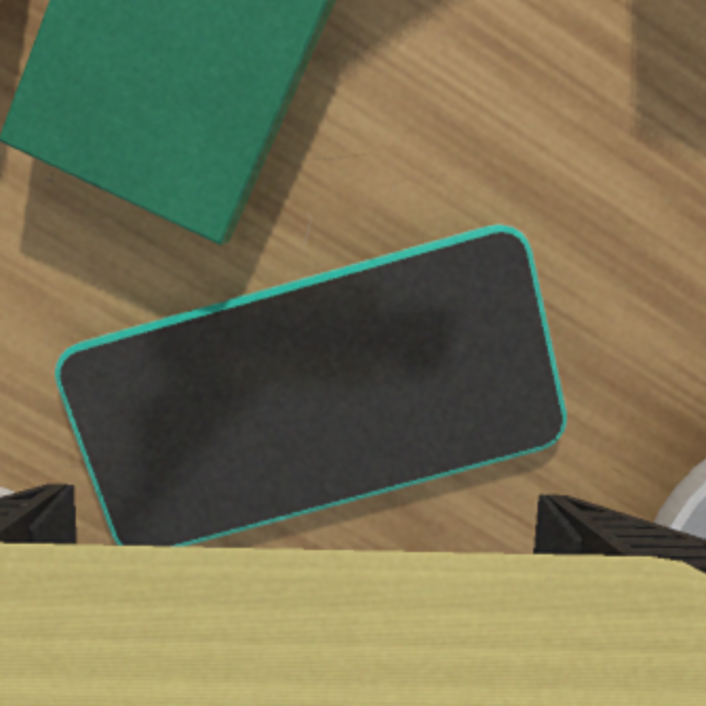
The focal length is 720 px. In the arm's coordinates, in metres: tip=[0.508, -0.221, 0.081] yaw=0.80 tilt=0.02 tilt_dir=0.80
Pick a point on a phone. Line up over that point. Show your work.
Phone: pixel (317, 390)
Spot straight below the gripper: (303, 411)
Error right in the picture ≈ 0.004 m
Error up in the picture ≈ 0.006 m
Picture right, in the arm's axes = (cos(yaw), sin(yaw)) = (cos(0.80), sin(0.80)) = (0.697, 0.717)
Picture up, in the arm's axes = (-sin(yaw), cos(yaw)) = (-0.717, 0.697)
Move = error right · picture right + error up · picture up = 0.004 · (0.697, 0.717) + 0.006 · (-0.717, 0.697) = (-0.002, 0.007) m
Target = tip + move = (0.508, -0.221) + (-0.002, 0.007) = (0.506, -0.214) m
Length of the move = √((-0.002)² + 0.007²) = 0.007 m
Already lined up (within 0.02 m)? 0.007 < 0.02, so yes
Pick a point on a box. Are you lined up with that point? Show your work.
Box: pixel (173, 43)
Spot straight below the gripper: (303, 411)
Error right in the picture ≈ -0.035 m
Error up in the picture ≈ 0.100 m
Picture right, in the arm's axes = (cos(yaw), sin(yaw)) = (cos(0.80), sin(0.80)) = (0.697, 0.717)
Picture up, in the arm's axes = (-sin(yaw), cos(yaw)) = (-0.717, 0.697)
Move = error right · picture right + error up · picture up = -0.035 · (0.697, 0.717) + 0.100 · (-0.717, 0.697) = (-0.096, 0.045) m
Target = tip + move = (0.508, -0.221) + (-0.096, 0.045) = (0.412, -0.176) m
Length of the move = √((-0.096)² + 0.045²) = 0.106 m
Lined up (within 0.02 m)? 0.106 ≥ 0.02, so no
